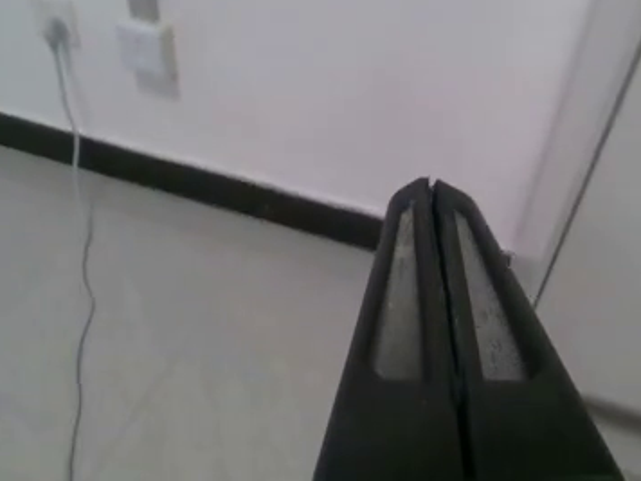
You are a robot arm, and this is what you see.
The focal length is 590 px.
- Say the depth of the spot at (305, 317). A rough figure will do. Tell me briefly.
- Depth: 0.93 meters.
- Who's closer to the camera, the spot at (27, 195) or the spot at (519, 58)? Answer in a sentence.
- It's the spot at (519, 58).
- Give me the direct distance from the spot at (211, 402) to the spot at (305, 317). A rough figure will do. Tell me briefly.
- About 0.19 meters apart.
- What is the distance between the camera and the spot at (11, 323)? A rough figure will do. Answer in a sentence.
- It's 0.92 meters away.
